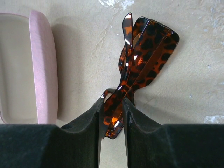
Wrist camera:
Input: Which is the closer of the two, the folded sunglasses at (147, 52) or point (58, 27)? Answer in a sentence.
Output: The nearer to the camera, of the folded sunglasses at (147, 52) and point (58, 27), is the folded sunglasses at (147, 52).
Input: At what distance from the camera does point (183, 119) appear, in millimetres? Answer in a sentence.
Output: From the lens, point (183, 119) is about 142 mm away.
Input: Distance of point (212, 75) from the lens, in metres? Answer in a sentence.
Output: Measured from the camera, point (212, 75) is 0.124 m away.
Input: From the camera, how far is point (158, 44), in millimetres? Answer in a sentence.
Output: Looking through the camera, point (158, 44) is about 120 mm away.
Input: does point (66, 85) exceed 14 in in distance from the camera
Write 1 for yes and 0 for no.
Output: 0
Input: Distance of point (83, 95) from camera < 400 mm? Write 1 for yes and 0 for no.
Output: 1
